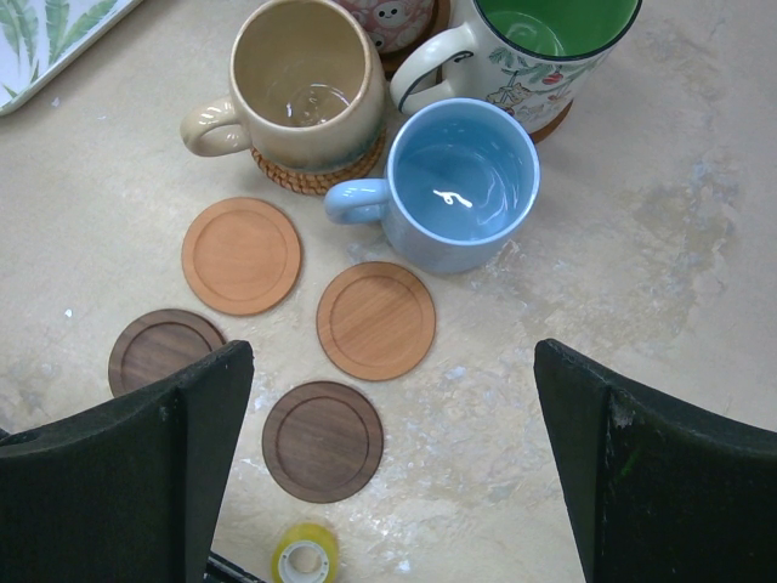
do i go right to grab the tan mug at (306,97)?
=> no
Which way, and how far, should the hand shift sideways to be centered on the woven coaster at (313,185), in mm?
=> 62mm to the left
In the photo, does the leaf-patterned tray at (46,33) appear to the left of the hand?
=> yes
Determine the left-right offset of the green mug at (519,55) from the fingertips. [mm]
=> 69mm to the right
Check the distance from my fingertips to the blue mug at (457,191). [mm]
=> 241mm
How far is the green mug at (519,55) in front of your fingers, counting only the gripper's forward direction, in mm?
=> 186mm
